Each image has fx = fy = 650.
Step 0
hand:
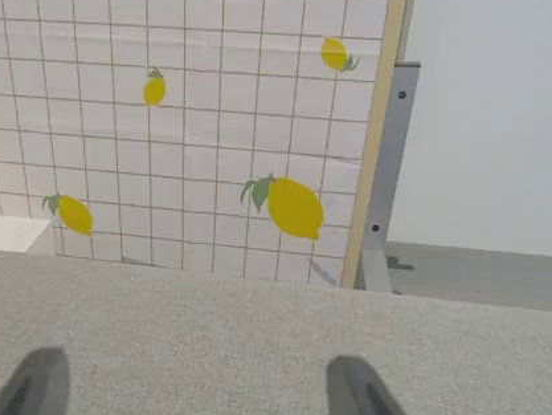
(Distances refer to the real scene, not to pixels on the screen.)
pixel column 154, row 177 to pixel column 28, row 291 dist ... 0.558m
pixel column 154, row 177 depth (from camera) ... 0.957m
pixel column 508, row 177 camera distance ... 1.118m
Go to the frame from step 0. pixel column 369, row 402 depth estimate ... 0.095m
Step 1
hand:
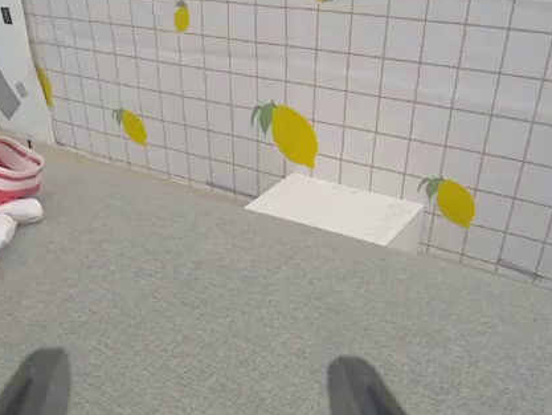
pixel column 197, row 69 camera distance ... 1.087m
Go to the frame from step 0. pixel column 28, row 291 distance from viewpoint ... 0.409m
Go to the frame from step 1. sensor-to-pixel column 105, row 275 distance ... 0.407m
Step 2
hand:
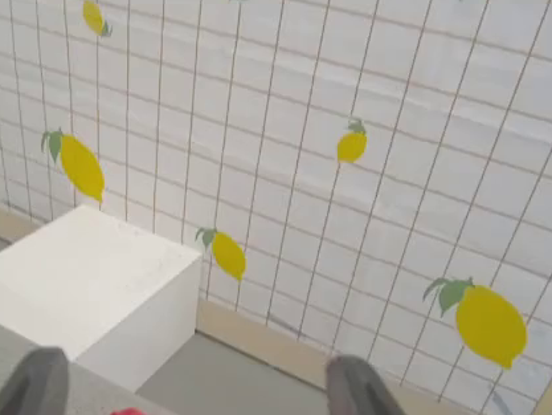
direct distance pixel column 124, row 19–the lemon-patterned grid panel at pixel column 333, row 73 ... 0.272m
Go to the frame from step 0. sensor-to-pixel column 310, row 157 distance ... 0.931m
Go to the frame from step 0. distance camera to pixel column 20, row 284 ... 0.418m
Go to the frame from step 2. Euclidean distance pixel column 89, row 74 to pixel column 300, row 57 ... 0.303m
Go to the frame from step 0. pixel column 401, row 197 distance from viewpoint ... 1.144m
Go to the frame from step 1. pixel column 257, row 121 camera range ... 1.070m
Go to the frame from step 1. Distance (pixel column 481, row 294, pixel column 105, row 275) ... 0.228m
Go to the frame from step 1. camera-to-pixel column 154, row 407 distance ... 0.300m
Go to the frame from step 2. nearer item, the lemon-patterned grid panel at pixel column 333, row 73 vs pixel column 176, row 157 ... the lemon-patterned grid panel at pixel column 333, row 73
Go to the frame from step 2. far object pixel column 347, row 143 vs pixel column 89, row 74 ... pixel column 89, row 74
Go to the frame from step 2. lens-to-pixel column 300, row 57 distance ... 0.745m
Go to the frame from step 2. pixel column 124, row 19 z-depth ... 0.821m
